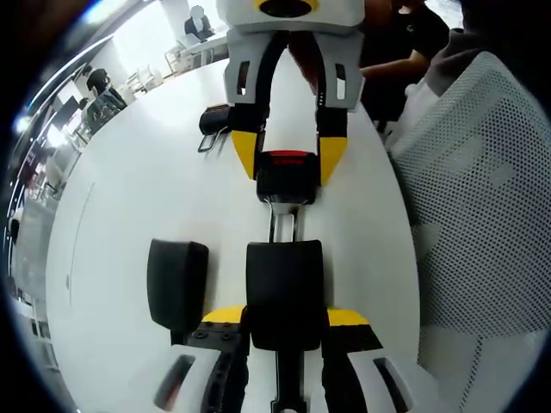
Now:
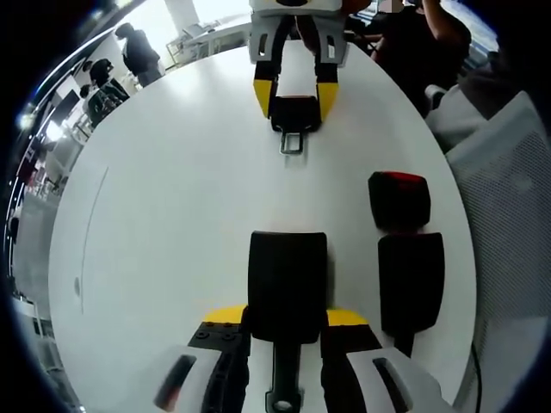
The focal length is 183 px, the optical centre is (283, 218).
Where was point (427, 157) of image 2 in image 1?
[359, 153]
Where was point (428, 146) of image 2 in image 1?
[365, 142]
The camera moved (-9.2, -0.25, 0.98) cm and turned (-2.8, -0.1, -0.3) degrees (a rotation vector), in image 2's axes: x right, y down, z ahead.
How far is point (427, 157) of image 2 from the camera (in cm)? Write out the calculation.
Match in image 1: (359, 153)
Lens distortion: too large to triangulate
Depth ≈ 16.1 cm
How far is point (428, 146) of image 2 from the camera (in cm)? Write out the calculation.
Match in image 1: (365, 142)
Lens distortion: too large to triangulate
Depth ≈ 16.6 cm
